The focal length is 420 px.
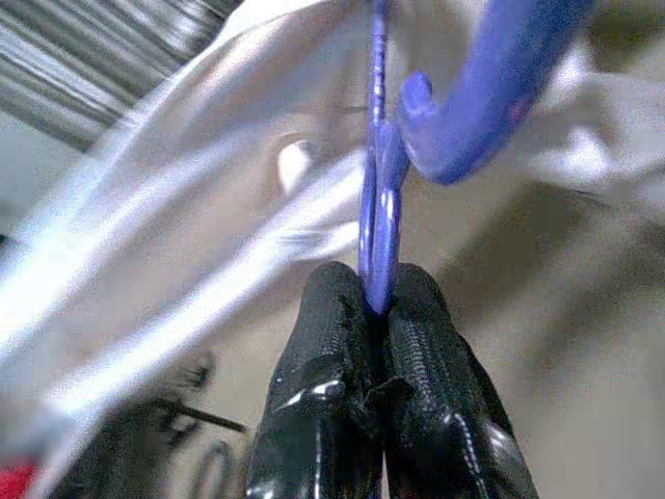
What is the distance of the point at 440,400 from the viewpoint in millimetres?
57

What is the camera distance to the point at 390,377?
64mm

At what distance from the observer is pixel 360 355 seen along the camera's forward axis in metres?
0.063

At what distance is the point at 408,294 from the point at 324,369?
2.3 cm

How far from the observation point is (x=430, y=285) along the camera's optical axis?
0.079m

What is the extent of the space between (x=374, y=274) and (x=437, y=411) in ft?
0.083

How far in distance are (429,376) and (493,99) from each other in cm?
3.7

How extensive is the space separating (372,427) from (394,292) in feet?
0.081

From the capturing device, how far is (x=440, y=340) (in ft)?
0.212

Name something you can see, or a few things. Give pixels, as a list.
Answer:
- hanger (378,224)

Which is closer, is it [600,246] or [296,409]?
[296,409]

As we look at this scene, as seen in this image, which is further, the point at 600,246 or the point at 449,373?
the point at 600,246

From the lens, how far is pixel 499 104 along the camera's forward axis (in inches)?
1.68

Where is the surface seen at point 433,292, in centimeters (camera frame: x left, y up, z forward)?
(-1.9, -0.8, 7.8)

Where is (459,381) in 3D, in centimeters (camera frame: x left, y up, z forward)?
(-1.8, -1.8, 5.9)

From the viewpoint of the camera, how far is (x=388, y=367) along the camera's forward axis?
6.6 cm

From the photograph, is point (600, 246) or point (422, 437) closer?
point (422, 437)

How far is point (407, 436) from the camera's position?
0.058 meters
